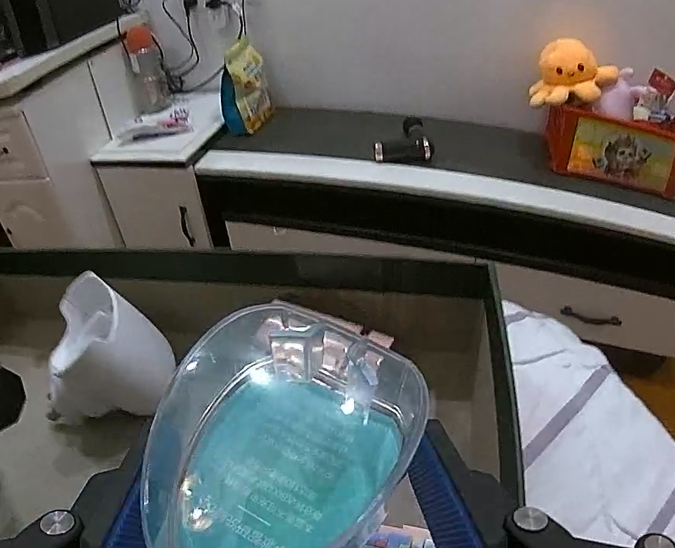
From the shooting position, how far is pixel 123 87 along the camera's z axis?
3.645 feet

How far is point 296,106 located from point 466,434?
1189mm

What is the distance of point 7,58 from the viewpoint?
989 millimetres

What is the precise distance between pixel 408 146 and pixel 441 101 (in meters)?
0.276

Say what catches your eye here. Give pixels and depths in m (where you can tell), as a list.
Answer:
- clear egg-shaped capsule (284, 461)
- white jug-like container (111, 361): 0.166 m

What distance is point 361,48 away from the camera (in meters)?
1.098

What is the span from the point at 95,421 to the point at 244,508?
0.140m

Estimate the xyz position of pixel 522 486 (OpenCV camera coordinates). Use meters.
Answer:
(0.053, 0.058, 0.117)

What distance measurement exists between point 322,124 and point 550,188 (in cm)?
56.4

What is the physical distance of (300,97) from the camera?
122.2 centimetres

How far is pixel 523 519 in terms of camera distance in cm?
7.2

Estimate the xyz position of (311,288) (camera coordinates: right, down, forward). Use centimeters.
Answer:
(-1.1, 0.6, 20.1)

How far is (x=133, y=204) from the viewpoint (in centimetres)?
111.8

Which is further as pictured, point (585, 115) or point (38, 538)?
point (585, 115)

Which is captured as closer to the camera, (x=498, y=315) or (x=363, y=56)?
(x=498, y=315)

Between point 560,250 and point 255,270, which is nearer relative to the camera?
point 255,270

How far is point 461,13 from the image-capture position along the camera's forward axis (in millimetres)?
977

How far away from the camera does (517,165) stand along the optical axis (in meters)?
0.965
